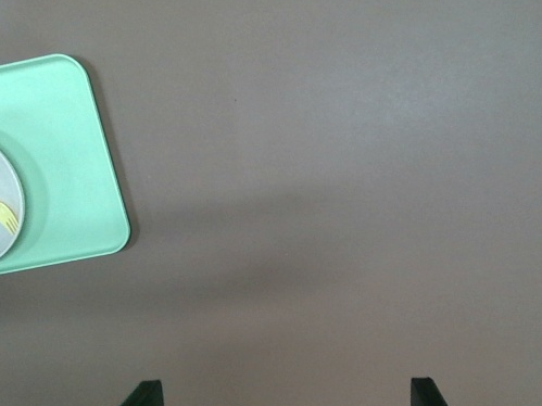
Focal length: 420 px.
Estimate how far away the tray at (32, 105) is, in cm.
55.4
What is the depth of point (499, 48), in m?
0.519
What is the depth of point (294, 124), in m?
0.547
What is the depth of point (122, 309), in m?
0.609
